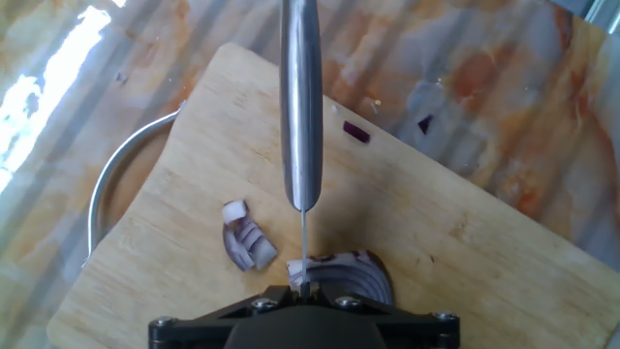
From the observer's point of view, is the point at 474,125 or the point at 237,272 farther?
the point at 474,125

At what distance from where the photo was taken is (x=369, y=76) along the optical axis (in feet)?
1.05

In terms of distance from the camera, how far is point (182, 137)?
29.4 centimetres

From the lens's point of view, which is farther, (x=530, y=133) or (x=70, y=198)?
(x=530, y=133)

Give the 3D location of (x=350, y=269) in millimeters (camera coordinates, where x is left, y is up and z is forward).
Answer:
(-25, -65, 289)

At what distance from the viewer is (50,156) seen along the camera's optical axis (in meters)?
0.30

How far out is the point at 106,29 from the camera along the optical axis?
1.006ft

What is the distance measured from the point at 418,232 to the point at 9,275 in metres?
0.28

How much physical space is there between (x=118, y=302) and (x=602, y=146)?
36.1 cm

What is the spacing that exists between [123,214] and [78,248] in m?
0.04

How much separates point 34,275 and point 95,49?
161 millimetres

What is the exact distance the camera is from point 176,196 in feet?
0.96

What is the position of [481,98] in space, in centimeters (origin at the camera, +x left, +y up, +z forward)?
(-12.5, 5.3, 32.4)

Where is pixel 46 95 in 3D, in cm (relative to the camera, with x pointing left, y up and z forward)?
(18.3, 5.2, 30.3)

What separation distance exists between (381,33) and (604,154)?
190mm

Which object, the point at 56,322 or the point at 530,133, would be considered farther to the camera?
the point at 530,133

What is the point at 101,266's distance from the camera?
28.8 centimetres

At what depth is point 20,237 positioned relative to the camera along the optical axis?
0.986 ft

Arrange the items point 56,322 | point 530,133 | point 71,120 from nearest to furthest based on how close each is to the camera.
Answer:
point 56,322
point 71,120
point 530,133

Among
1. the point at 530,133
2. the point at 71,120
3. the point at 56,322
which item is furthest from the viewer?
the point at 530,133

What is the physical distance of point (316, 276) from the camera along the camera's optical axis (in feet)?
0.94

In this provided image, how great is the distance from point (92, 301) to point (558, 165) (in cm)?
34.0

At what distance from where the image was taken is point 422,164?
11.93 inches
